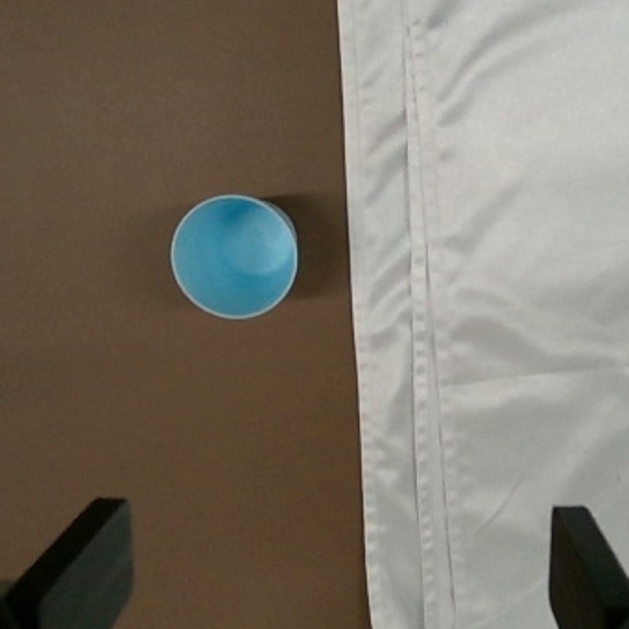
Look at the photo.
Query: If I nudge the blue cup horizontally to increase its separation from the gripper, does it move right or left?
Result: left
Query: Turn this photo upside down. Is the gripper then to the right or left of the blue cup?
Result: left
